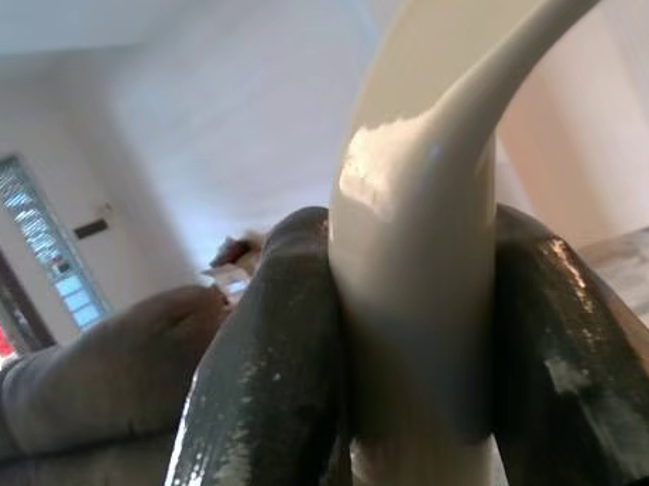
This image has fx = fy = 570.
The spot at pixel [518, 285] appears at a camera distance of 2.6 inches.
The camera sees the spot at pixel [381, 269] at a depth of 2.5 inches.
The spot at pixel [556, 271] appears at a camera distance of 2.6 inches.
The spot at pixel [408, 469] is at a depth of 3.0 inches.
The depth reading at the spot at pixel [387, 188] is 2.4 inches.
